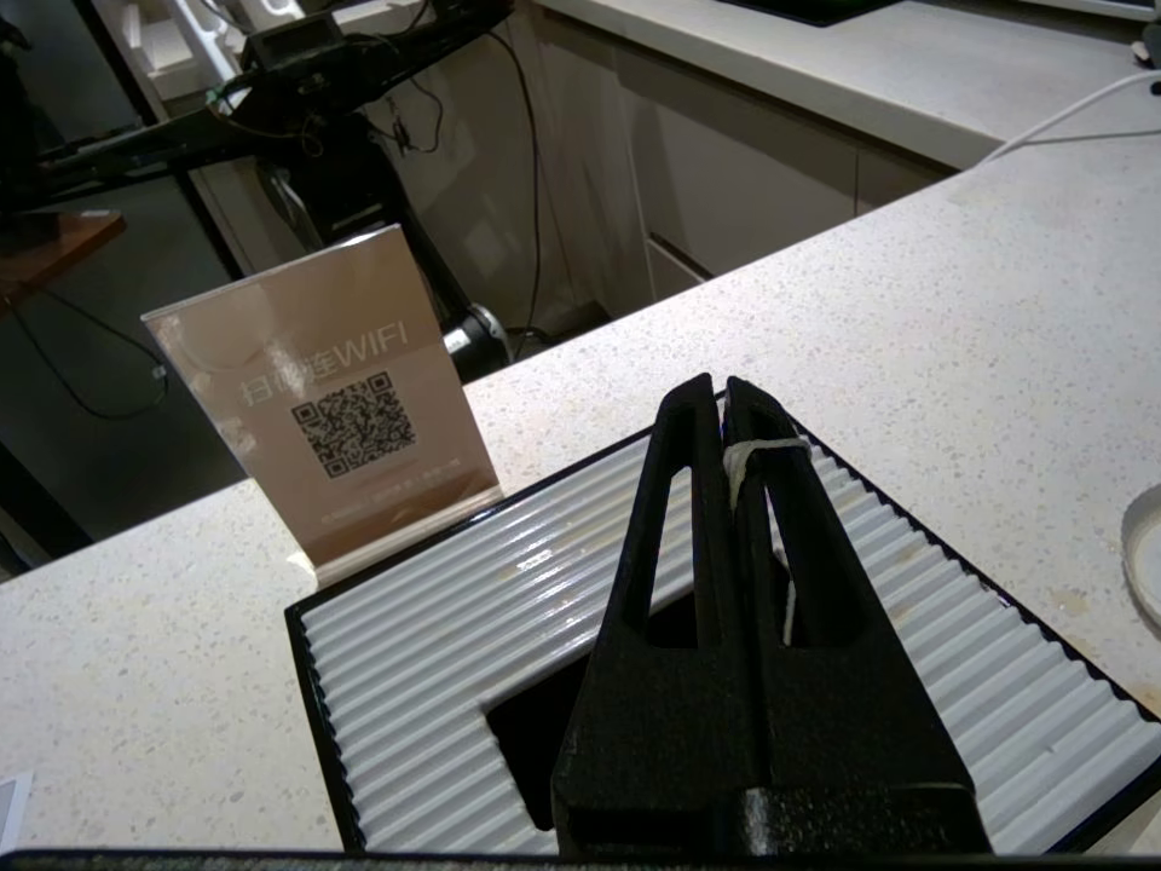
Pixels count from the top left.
Prompt: Can I get the width of the QR-code sign in cm? Reply in plain English.
Response: About 4.4 cm, judging by the image.

